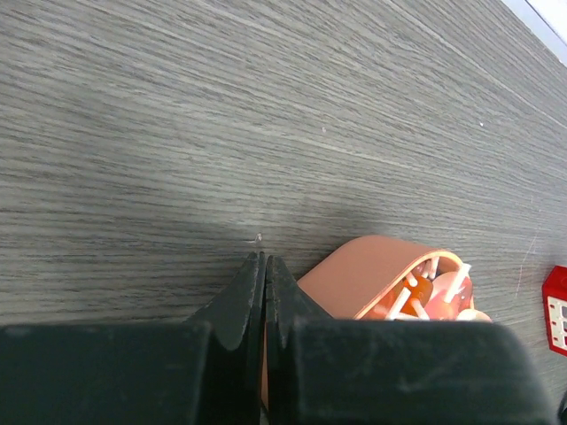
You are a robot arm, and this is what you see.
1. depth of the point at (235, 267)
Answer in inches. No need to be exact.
6 in
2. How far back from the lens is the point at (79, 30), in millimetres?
104 mm
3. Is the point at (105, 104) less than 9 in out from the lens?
Yes
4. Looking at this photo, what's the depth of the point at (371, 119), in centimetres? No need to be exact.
18 cm
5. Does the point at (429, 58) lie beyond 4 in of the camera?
Yes
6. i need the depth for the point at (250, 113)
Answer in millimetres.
142 mm
